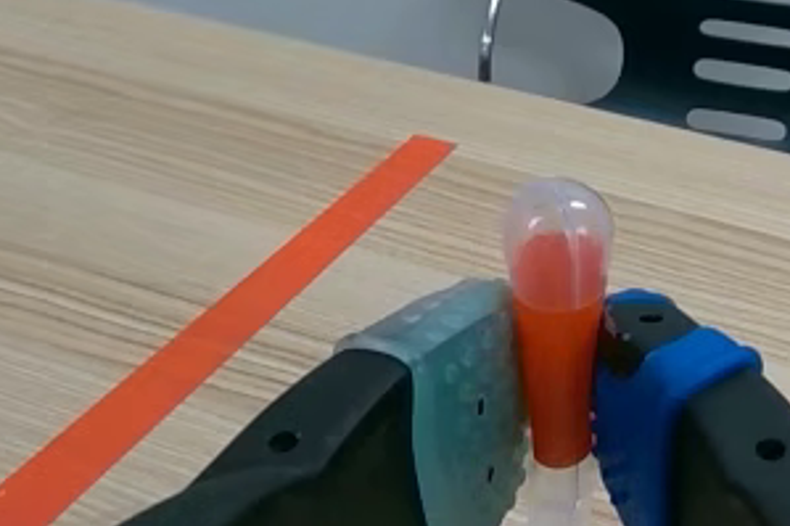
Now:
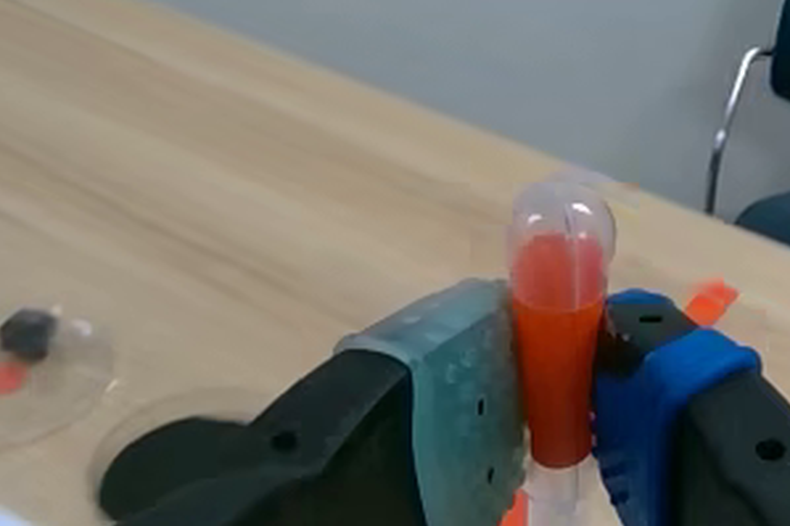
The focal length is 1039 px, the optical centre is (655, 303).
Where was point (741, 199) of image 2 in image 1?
hidden
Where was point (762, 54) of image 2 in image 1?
out of view
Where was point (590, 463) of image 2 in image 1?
on the gripper
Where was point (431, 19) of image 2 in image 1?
out of view
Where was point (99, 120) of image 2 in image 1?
out of view
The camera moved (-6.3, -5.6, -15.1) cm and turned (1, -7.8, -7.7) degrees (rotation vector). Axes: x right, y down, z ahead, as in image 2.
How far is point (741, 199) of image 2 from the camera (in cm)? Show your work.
Same point in image 1: hidden, so can't triangulate
Estimated depth ≈ 139.8 cm
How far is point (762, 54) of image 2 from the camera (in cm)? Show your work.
Same point in image 1: out of view, so can't triangulate
Estimated depth ≈ 116.4 cm
